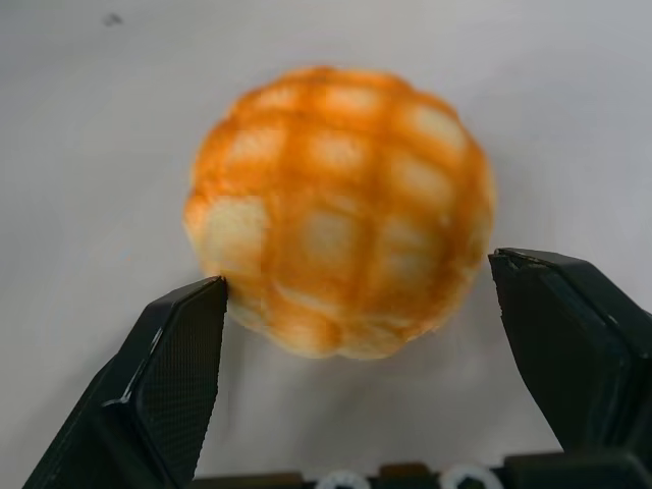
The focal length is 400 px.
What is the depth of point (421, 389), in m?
0.10
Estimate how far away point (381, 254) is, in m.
0.09
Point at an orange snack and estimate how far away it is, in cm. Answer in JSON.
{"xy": [340, 204], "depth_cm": 8.7}
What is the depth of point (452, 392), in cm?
9.8
